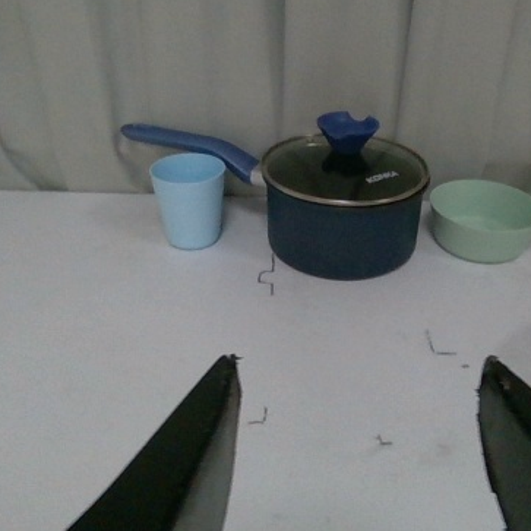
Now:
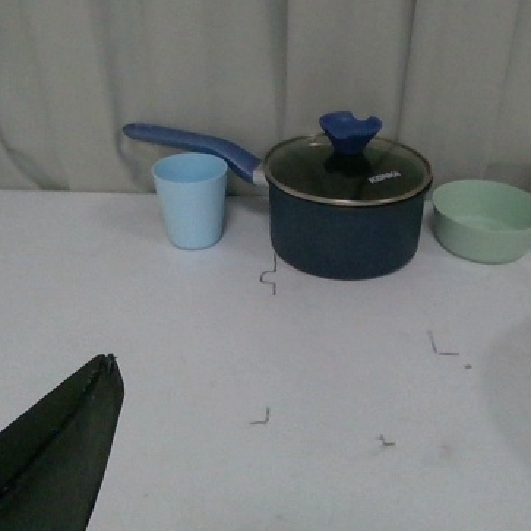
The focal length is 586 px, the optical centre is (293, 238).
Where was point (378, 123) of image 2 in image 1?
[375, 123]
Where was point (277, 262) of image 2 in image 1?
[275, 262]
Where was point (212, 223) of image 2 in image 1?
[210, 223]
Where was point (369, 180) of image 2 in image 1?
[366, 180]
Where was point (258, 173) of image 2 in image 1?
[255, 173]
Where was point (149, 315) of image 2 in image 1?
[148, 315]
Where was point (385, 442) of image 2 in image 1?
[382, 441]
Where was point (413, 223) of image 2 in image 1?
[410, 223]
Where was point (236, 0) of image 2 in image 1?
[233, 1]
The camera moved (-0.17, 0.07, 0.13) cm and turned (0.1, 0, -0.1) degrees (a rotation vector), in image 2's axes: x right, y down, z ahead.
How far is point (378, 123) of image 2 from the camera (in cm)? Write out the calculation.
Same point in image 1: (375, 123)
Lens distortion: small
With the camera's turn undone = (375, 123) rotated by (-0.1, 0, 0.1) degrees = (375, 124)
Parallax in x = 375 - 378 = -3 px, too small to triangulate
Depth by eye ≈ 57.1 cm
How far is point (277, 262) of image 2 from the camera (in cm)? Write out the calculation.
Same point in image 1: (275, 262)
Lens distortion: small
With the camera's turn undone = (275, 262) rotated by (-0.1, 0, 0.1) degrees = (275, 263)
Parallax in x = 275 - 277 = -2 px, too small to triangulate
Depth by eye ≈ 60.7 cm
